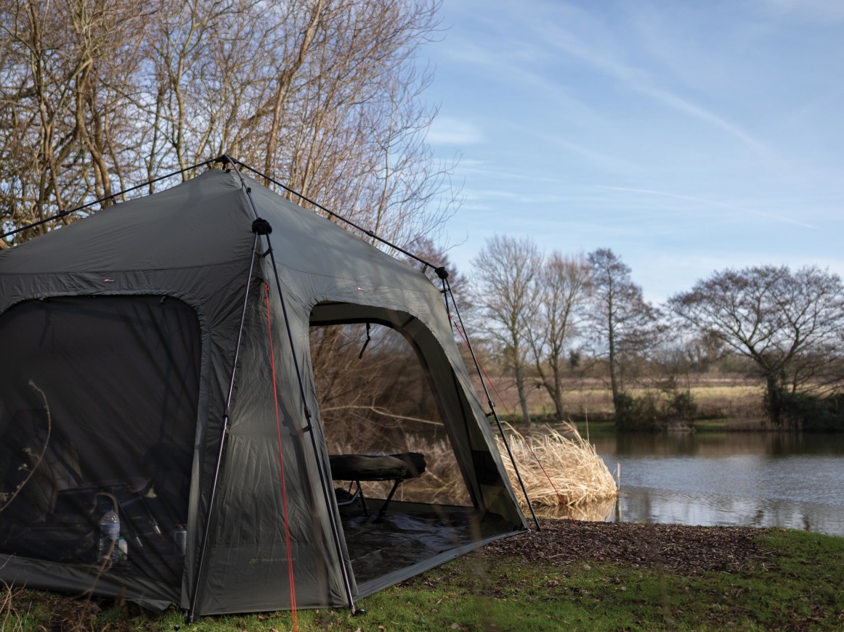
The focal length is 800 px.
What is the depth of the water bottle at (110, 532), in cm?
403.5
